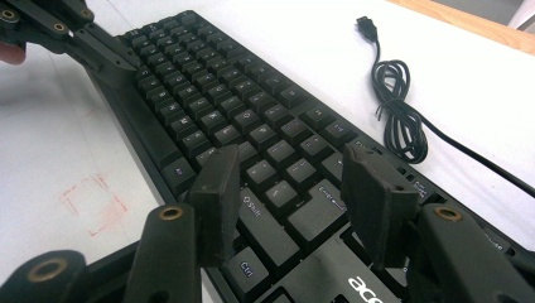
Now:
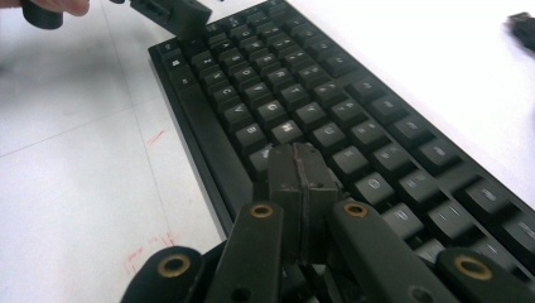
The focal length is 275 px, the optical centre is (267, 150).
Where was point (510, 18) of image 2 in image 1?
[357, 20]
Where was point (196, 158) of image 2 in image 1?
[120, 118]
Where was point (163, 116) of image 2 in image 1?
[94, 99]
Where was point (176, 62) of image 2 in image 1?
hidden
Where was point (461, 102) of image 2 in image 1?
[322, 72]
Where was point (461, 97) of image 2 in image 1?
[322, 69]
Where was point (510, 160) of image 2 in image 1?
[349, 103]
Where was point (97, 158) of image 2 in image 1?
[34, 132]
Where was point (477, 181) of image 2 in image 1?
[315, 107]
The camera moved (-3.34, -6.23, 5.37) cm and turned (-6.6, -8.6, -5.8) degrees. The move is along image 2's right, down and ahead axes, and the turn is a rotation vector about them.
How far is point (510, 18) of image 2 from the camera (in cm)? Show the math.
Same point in image 1: (357, 20)
Lens distortion: small
Corrected for the turn = (357, 20) rotated by (6.6, 8.6, 5.8) degrees = (430, -19)
Shift in x = 430 - 510 = -80 px
Pixels from centre = 430 - 267 = 163 px
Depth = (focal length * move right - pixels from centre * move ahead) / shift = (275 * (-3.34) - 163 * 5.37) / (-80) = (-918.5 - 875.31) / (-80) = -1793.81 / (-80) = 22.4 cm
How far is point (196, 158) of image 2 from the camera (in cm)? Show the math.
Same point in image 1: (120, 118)
Lens distortion: small
Corrected for the turn = (120, 118) rotated by (6.6, 8.6, 5.8) degrees = (172, 76)
Shift in y = 76 - 158 = -82 px
Pixels from centre = 76 - 150 = -74 px
Depth = (focal length * move down - pixels from centre * move ahead) / shift = (275 * (-6.23) - (-74) * 5.37) / (-82) = (-1713.25 - (-397.38)) / (-82) = -1315.87 / (-82) = 16.0 cm
